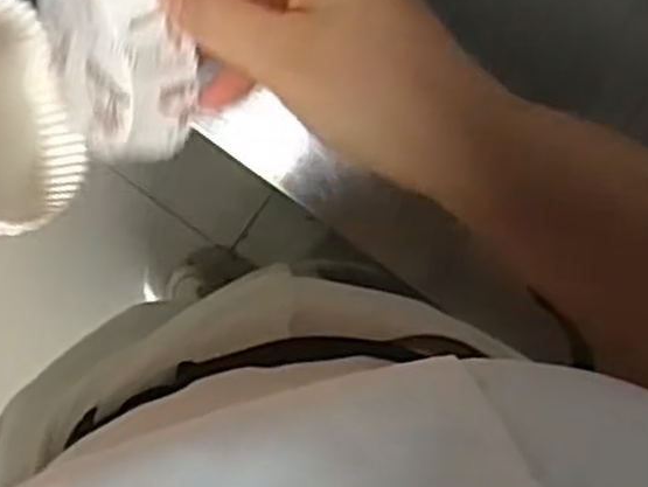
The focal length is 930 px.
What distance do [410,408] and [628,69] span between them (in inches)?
16.48

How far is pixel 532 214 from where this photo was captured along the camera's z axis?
0.31 metres

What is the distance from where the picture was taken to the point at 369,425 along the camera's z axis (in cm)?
24.0

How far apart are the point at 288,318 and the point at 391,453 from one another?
0.20 m

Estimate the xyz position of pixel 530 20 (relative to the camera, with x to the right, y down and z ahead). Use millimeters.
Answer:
(130, -141, 578)

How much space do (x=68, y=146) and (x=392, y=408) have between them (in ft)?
0.77

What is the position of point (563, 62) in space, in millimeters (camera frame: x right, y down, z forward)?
(152, -115, 584)

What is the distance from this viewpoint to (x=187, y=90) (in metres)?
0.34

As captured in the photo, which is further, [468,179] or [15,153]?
[15,153]

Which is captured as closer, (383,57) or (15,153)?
(383,57)

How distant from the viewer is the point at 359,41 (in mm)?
284

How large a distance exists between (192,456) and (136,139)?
0.14 meters

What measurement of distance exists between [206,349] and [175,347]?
0.81 inches

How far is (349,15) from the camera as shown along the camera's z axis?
0.28m

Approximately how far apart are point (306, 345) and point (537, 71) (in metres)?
0.28

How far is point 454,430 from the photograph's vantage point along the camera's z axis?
234 mm

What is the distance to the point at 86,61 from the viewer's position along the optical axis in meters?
0.34

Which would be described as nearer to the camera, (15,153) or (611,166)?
(611,166)

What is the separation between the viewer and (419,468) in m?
0.23

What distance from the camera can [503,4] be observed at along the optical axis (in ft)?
1.89

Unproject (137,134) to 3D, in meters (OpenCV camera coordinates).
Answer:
(-0.069, -0.040, 0.338)
